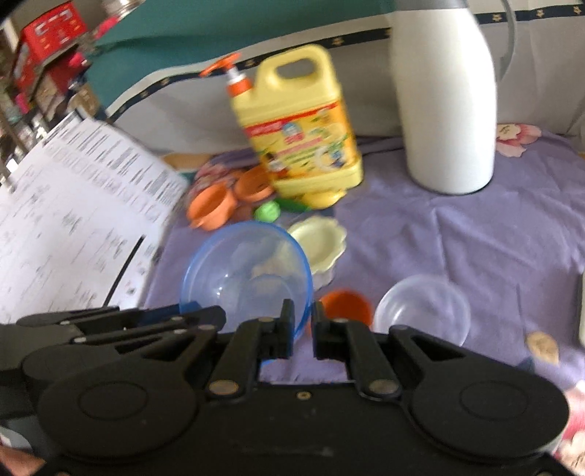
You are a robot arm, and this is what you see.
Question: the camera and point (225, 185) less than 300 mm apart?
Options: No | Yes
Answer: No

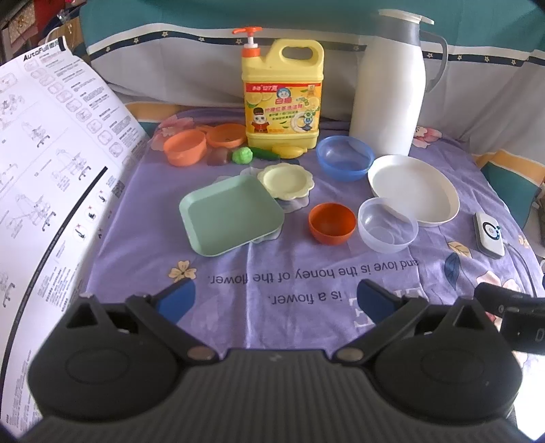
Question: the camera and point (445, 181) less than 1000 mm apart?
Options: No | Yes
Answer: Yes

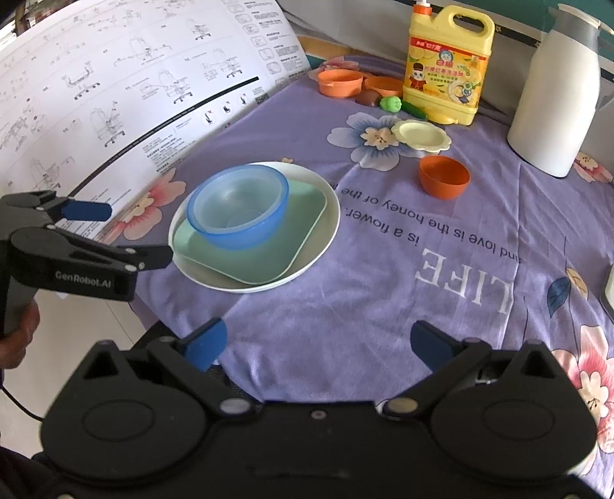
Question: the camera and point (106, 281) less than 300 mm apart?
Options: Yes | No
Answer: Yes

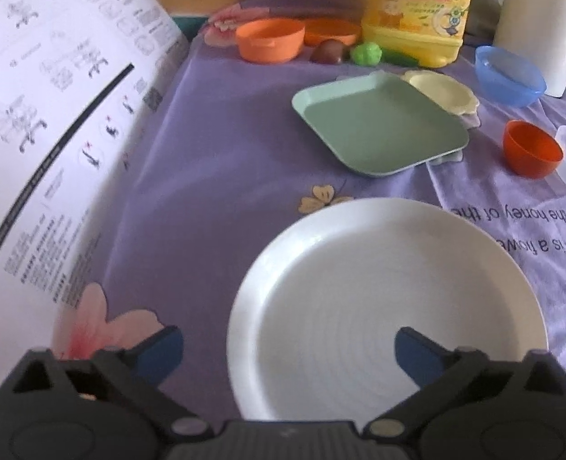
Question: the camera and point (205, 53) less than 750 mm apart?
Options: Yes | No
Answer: Yes

